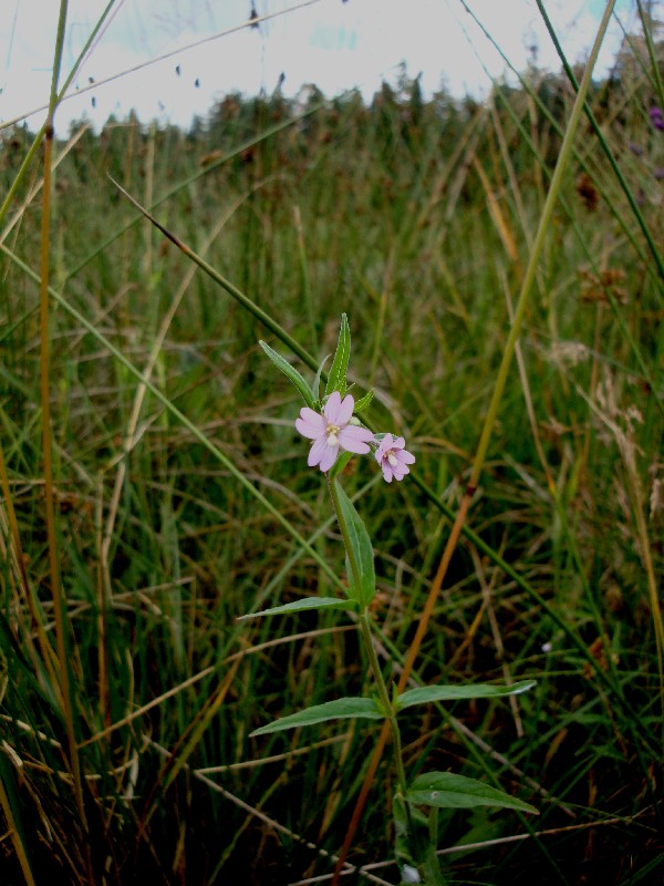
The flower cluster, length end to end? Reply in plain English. About 3.0 cm, I think.
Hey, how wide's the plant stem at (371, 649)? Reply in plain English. Looks like 0.2 cm.
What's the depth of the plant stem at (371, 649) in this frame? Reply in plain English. The depth is 28.2 cm.
